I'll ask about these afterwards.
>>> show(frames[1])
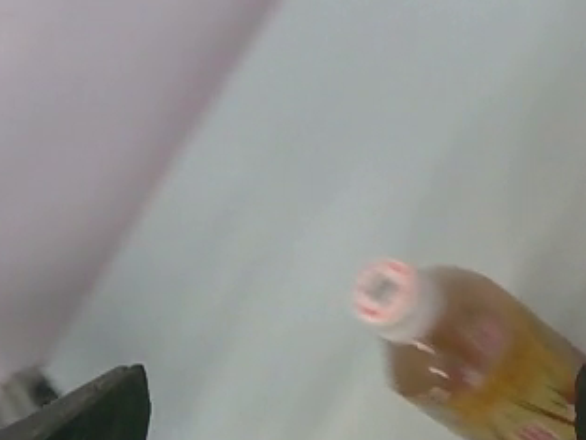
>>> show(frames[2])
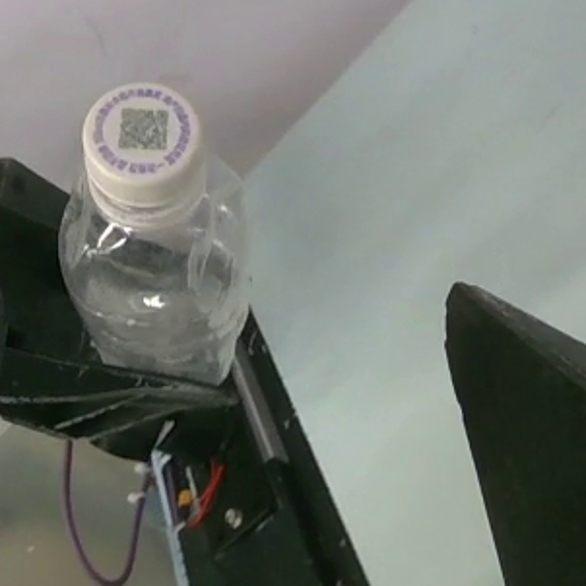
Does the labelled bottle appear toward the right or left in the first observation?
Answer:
Right.
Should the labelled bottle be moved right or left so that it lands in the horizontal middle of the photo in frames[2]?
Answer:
Right.
